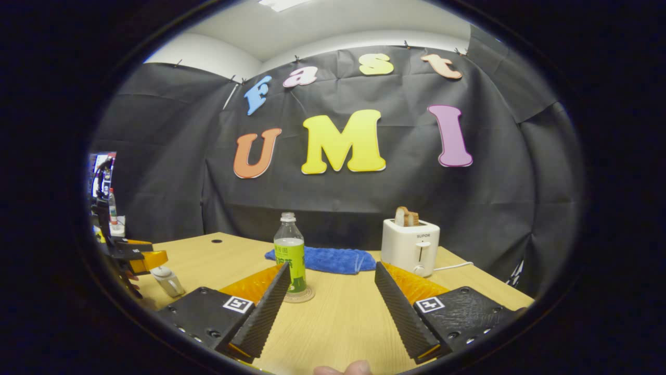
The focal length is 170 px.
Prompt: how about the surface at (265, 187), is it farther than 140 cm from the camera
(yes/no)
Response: No.

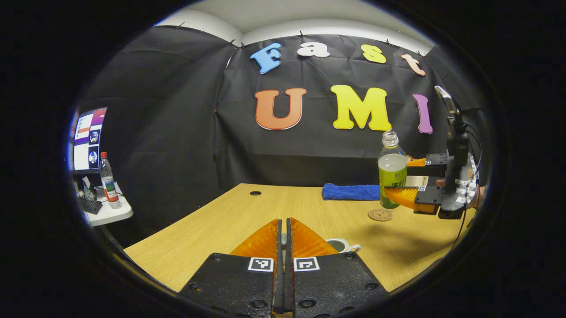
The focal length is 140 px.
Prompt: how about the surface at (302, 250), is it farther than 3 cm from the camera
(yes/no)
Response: Yes.

